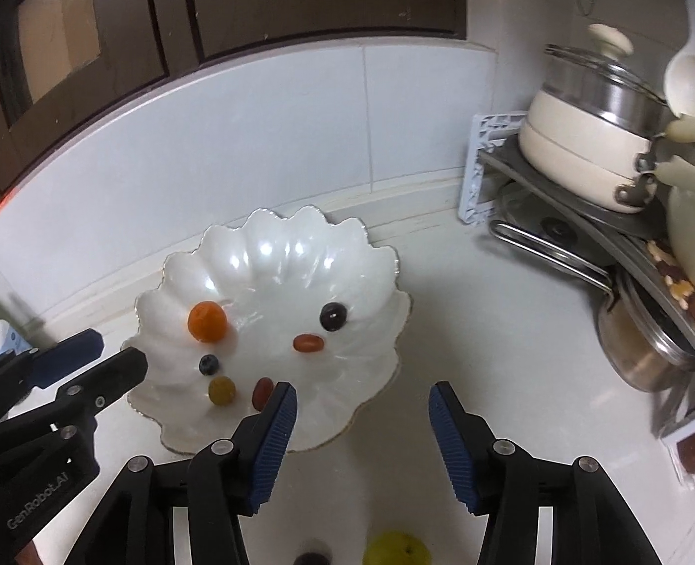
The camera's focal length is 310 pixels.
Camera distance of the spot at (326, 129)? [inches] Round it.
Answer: Close to 13 in.
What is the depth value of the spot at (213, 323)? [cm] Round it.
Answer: 30 cm.
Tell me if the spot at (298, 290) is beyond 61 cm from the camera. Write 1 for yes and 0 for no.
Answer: 0
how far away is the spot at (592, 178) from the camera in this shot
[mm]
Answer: 203 mm, roughly.
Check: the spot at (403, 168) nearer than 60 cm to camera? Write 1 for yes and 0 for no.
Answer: 1
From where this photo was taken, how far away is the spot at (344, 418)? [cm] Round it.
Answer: Its depth is about 19 cm.
